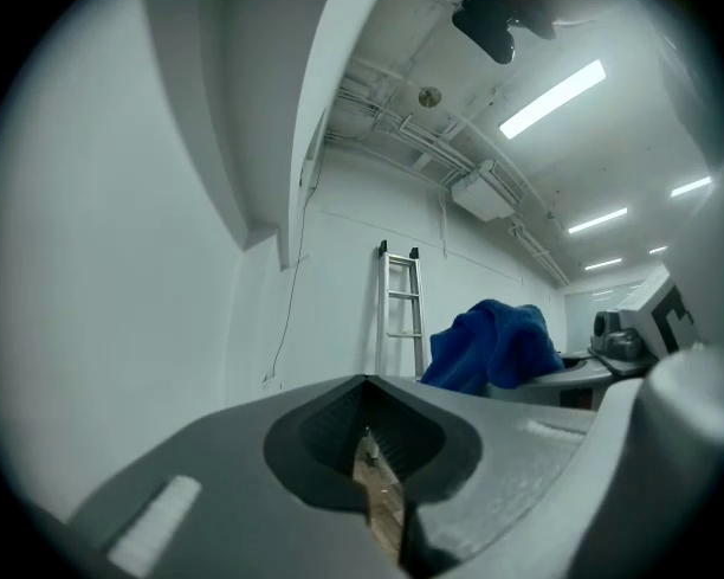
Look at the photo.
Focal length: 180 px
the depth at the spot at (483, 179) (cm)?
~167.3 cm
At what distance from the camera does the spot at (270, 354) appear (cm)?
~116.1 cm
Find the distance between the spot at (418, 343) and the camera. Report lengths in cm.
~146.8 cm
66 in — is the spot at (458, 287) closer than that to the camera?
No
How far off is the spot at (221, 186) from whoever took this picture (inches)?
~14.5 in
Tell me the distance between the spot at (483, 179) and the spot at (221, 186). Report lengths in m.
~2.471 m
